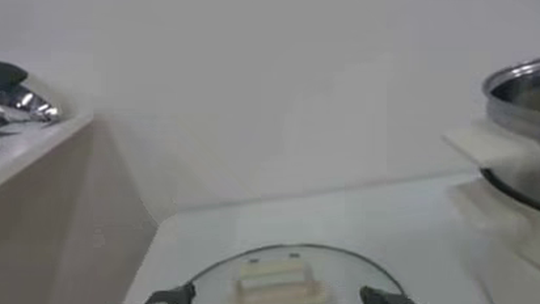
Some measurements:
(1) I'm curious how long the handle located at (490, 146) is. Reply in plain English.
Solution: About 72 millimetres, I think.
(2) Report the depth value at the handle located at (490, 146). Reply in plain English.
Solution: I'd say 332 millimetres.
